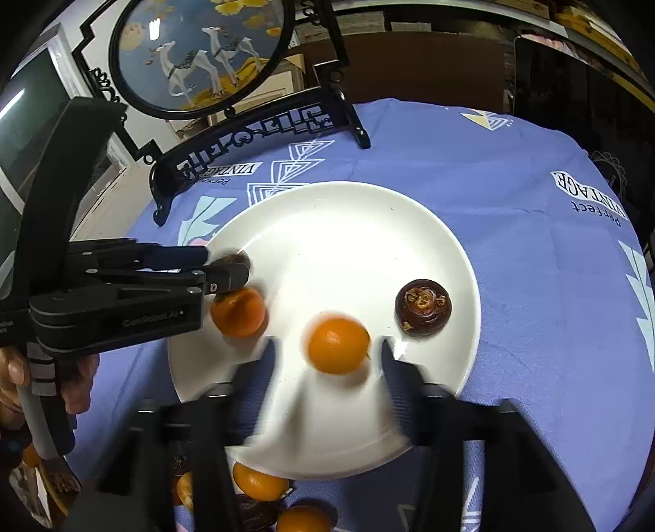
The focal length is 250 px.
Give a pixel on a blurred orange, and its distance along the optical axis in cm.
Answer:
[338, 346], 13.3 cm

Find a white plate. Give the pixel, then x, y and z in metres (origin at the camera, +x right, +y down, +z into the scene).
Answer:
(348, 229), at (0.019, -0.047, 0.238)

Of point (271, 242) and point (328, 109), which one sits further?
point (328, 109)

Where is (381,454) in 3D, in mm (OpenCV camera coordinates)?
(30, 100, 117)

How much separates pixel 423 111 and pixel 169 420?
52.6cm

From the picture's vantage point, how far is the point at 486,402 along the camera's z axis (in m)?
0.136

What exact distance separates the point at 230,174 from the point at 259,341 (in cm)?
32.0

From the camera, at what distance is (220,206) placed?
338 mm

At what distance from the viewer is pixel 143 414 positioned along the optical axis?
0.195ft

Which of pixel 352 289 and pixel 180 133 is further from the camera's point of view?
pixel 180 133

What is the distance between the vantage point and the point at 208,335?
0.209 metres

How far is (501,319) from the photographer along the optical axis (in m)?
0.163

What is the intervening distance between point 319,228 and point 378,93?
0.930m

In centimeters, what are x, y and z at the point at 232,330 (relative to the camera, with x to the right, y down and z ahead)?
(-7.5, 4.1, 18.5)

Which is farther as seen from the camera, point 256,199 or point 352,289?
point 256,199

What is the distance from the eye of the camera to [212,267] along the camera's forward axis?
0.140m

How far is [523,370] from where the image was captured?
0.449ft

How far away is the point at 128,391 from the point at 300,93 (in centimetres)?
47.8

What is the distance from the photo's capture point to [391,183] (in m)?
0.277
